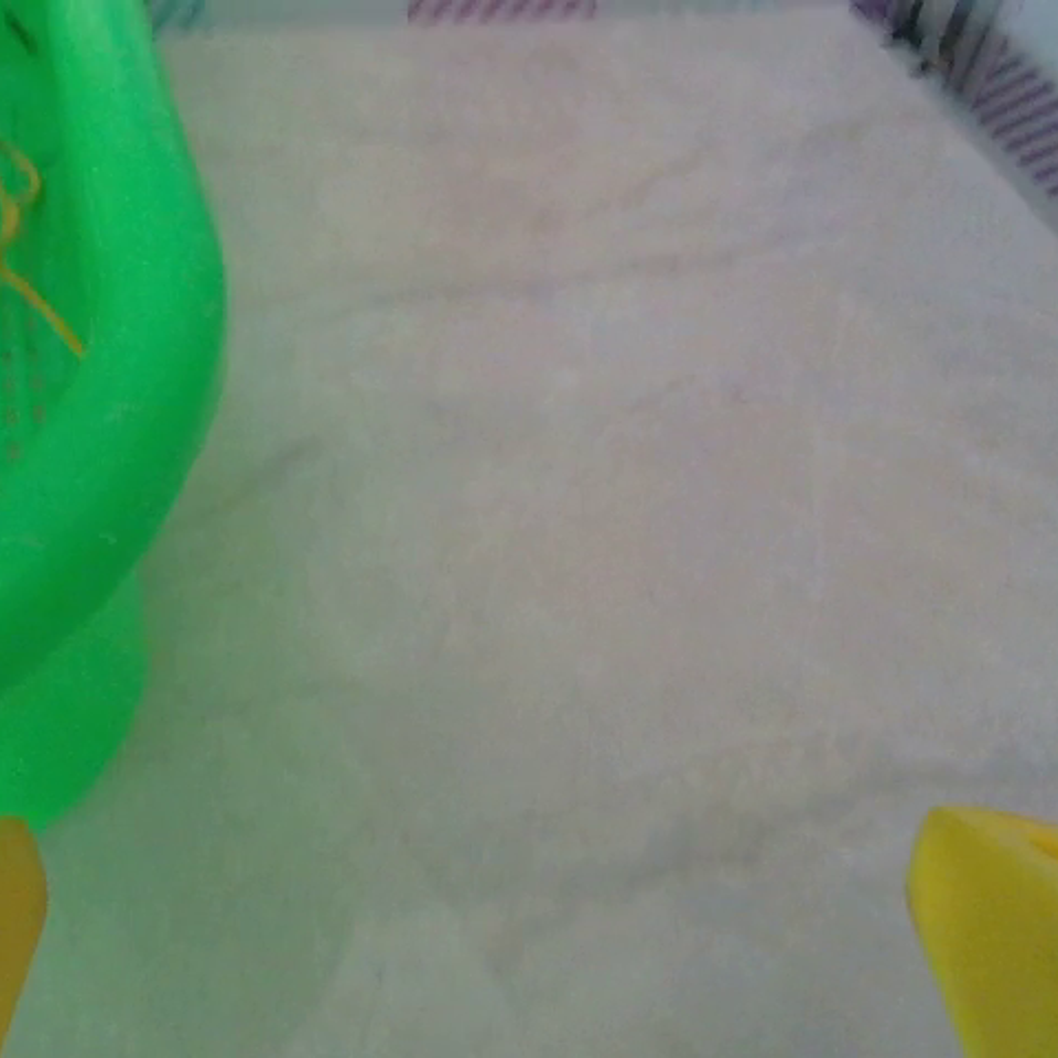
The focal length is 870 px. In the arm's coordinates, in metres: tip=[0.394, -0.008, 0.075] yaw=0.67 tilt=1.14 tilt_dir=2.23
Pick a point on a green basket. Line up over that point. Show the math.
Green basket: at (139, 419)
Spot straight below the gripper: (465, 990)
Gap right in the picture ≈ -0.037 m
Gap up in the picture ≈ 0.037 m
Picture right, in the arm's axes = (cos(yaw), sin(yaw)) = (cos(0.67), sin(0.67)) = (0.784, 0.621)
Picture up, in the arm's axes = (-sin(yaw), cos(yaw)) = (-0.621, 0.784)
Move = gap right × picture right + gap up × picture up = -0.037 × (0.784, 0.621) + 0.037 × (-0.621, 0.784) = (-0.052, 0.006) m
Goal = tip + move = (0.394, -0.008) + (-0.052, 0.006) = (0.342, -0.002) m
Distance to move = √((-0.052)² + 0.006²) = 0.052 m
Lined up before the move (within 0.02 m)? 0.052 ≥ 0.02, so no
